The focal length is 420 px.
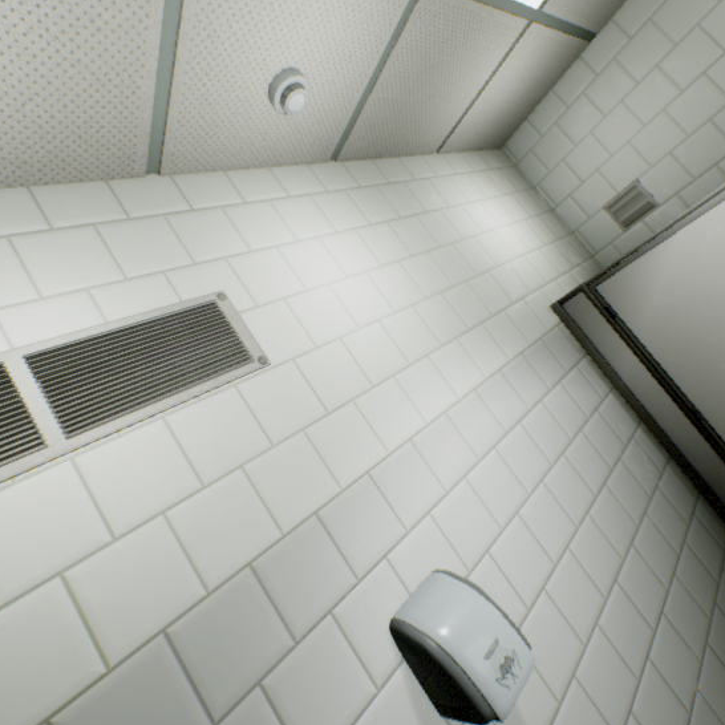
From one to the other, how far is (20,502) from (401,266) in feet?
5.81

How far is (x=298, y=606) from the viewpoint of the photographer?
1.22 meters

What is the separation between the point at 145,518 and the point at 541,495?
1570 millimetres

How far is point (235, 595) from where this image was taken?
1.16m

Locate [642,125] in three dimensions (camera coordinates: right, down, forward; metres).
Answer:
(1.93, -1.64, 2.95)

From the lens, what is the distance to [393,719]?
47.2 inches

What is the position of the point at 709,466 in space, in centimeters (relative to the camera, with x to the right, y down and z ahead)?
(188, 56, 234)

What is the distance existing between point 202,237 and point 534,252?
227 centimetres

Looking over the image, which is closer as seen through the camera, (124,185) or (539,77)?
(124,185)

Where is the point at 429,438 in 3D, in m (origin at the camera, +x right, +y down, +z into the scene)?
(0.27, 0.31, 1.74)

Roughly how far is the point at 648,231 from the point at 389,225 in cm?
213

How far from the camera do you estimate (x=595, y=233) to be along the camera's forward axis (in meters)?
3.38

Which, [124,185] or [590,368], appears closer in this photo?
[124,185]

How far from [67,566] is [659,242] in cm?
262

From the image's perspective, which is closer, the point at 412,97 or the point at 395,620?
the point at 395,620

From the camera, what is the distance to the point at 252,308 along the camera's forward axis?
163 centimetres

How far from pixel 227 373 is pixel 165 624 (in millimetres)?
722

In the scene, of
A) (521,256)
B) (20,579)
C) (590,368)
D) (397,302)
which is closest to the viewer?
(20,579)

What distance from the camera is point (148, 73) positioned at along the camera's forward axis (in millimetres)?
1341

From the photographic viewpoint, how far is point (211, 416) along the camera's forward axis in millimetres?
1354

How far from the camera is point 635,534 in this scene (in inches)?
81.4

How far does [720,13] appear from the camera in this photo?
2522mm

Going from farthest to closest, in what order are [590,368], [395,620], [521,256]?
[521,256], [590,368], [395,620]
